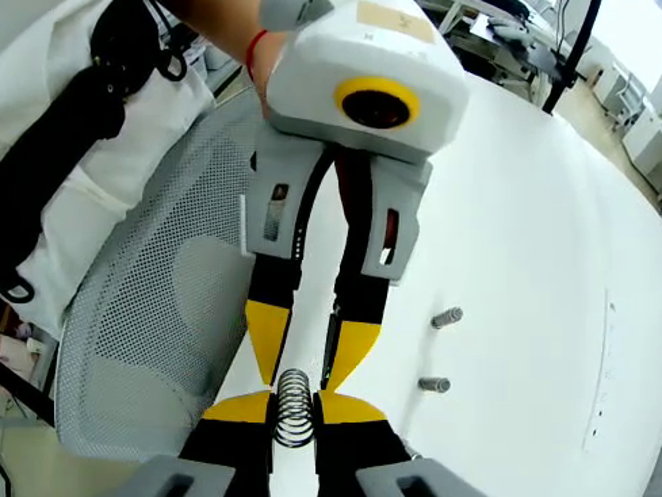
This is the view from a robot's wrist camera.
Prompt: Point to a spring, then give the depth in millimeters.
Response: [291, 401], 108 mm

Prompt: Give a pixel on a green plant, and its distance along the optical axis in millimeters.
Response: no green plant visible

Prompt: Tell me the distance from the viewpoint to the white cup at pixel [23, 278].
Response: not found

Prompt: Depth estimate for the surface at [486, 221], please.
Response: approximately 381 mm

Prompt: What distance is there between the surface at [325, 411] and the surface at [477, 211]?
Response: approximately 387 mm

